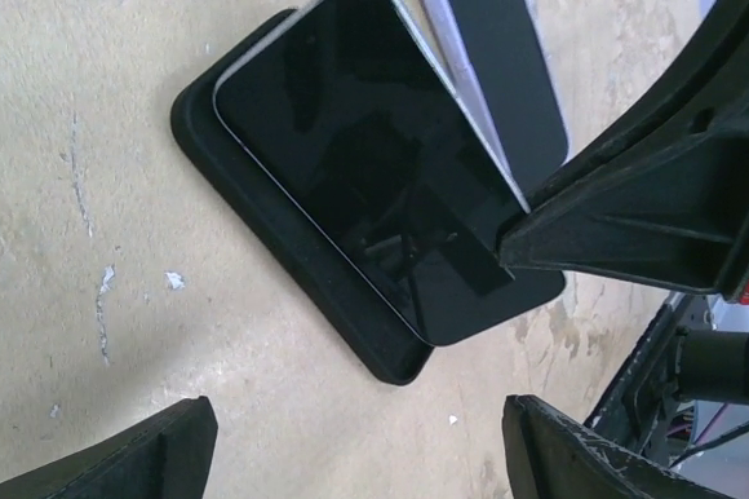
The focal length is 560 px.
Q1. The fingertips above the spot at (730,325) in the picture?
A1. no

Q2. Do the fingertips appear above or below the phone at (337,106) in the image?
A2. below

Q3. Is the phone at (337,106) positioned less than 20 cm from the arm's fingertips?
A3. yes

